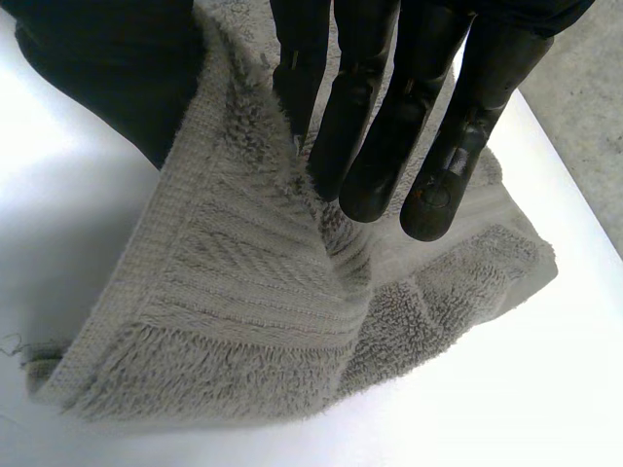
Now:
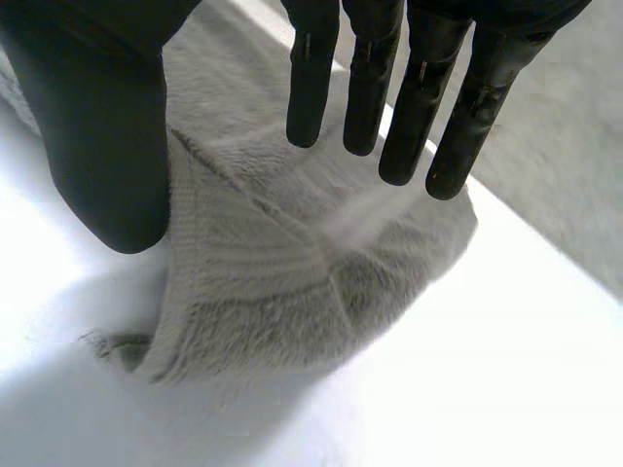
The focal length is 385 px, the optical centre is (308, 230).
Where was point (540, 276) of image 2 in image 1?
[609, 304]
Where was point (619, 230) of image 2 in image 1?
out of view
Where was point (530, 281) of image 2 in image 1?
[596, 304]
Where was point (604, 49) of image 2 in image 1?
out of view
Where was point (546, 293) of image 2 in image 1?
[608, 320]
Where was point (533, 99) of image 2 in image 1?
out of view
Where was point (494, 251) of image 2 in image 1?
[573, 265]
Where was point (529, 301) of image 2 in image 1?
[588, 320]
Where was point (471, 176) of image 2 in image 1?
[577, 187]
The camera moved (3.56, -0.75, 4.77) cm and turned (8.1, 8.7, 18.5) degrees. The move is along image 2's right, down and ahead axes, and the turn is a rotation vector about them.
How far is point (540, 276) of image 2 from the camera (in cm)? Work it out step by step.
In image 1: (609, 304)
Lens distortion: small
With the camera's turn undone = (609, 304) rotated by (-8.1, -8.7, -18.5) degrees = (544, 267)
Shift in y = 267 − 276 = -9 px, too small to triangulate
Depth by eye ≈ 45.8 cm
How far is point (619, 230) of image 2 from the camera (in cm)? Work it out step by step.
In image 1: out of view, so can't triangulate
Depth by eye ≈ 52.5 cm
